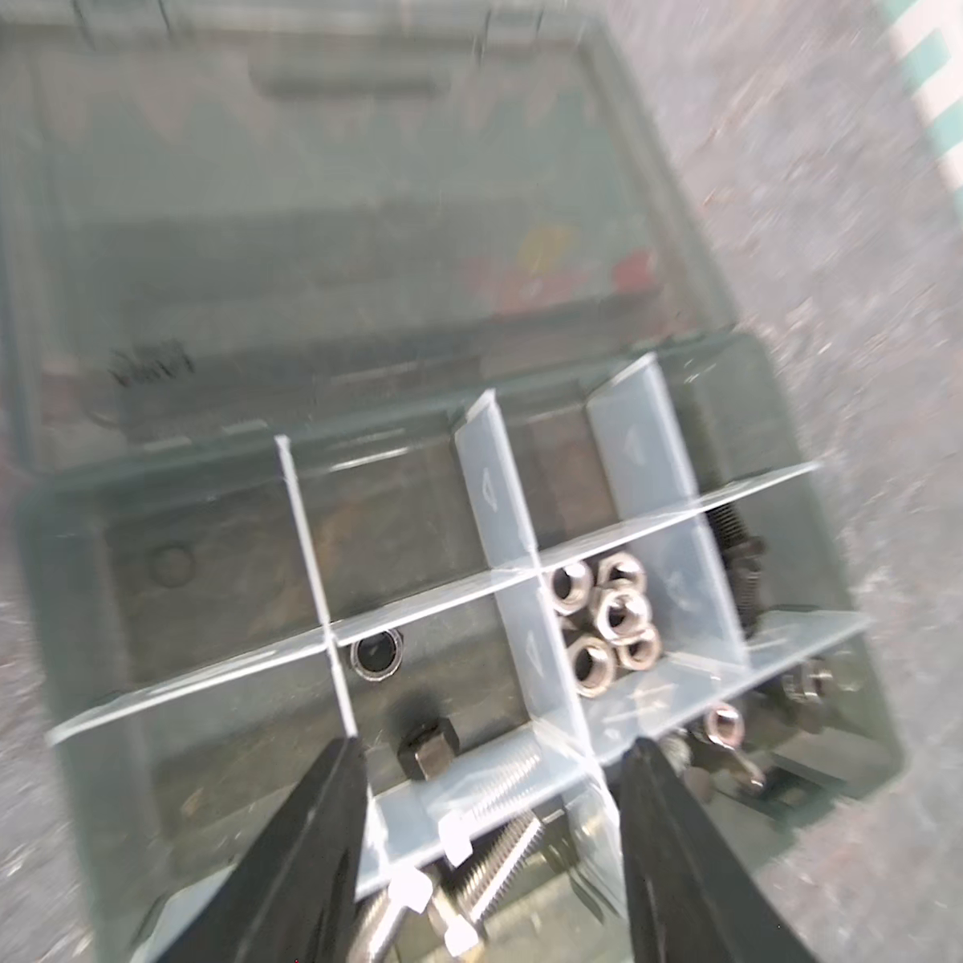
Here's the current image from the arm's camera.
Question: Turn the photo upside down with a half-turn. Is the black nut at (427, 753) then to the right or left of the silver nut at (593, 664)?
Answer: right

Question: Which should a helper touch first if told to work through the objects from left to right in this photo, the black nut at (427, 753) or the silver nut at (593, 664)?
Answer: the black nut

